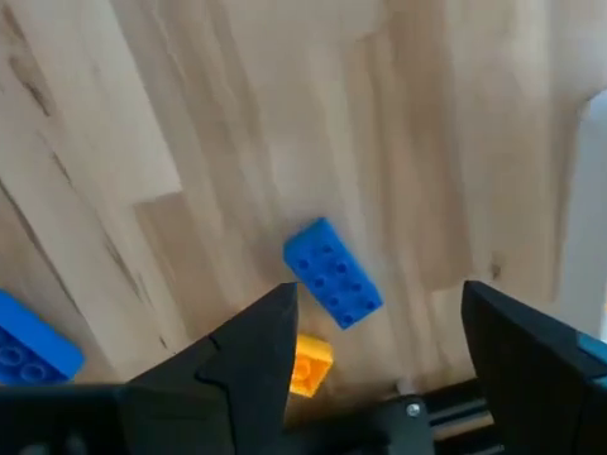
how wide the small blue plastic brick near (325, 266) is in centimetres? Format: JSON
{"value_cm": 3.2}
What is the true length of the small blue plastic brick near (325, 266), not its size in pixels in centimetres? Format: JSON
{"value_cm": 6.8}
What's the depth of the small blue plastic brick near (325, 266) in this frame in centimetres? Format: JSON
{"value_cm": 24.7}
